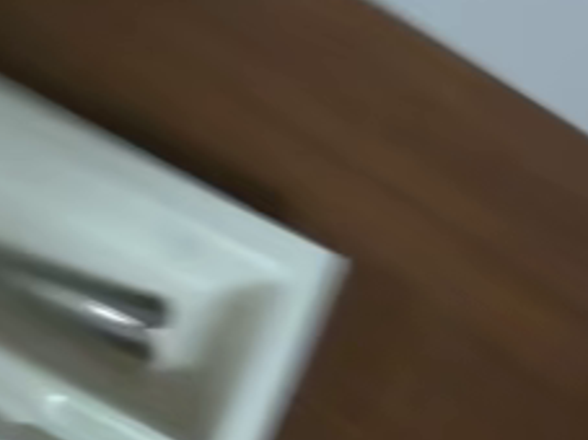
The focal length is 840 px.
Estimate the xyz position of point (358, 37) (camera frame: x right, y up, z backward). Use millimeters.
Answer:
(37, 112, -537)

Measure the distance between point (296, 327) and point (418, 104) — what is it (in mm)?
191

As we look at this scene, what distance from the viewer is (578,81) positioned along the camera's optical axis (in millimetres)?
528

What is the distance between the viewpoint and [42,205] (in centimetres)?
42.9

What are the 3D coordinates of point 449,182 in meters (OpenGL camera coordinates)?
(0.086, 0.022, -0.519)

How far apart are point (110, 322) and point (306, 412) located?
0.364 feet

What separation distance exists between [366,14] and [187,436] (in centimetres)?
29.4

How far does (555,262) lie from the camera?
0.52m

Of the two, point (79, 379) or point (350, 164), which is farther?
point (350, 164)

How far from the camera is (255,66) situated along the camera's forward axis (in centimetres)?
50.8

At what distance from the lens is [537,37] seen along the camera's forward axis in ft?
1.69

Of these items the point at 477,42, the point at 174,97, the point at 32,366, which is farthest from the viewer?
the point at 477,42

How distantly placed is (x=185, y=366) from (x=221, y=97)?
162mm

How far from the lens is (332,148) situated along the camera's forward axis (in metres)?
0.50

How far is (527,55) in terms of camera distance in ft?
1.74

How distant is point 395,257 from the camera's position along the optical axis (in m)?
0.49

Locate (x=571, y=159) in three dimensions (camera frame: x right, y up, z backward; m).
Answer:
(0.160, 0.036, -0.550)

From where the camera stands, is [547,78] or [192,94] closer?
[192,94]

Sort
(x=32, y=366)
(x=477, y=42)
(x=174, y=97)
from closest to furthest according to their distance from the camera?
(x=32, y=366)
(x=174, y=97)
(x=477, y=42)

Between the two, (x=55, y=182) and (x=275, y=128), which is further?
(x=275, y=128)

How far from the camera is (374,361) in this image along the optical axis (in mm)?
464

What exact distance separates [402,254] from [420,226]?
0.02 metres

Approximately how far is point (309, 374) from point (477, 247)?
0.13m
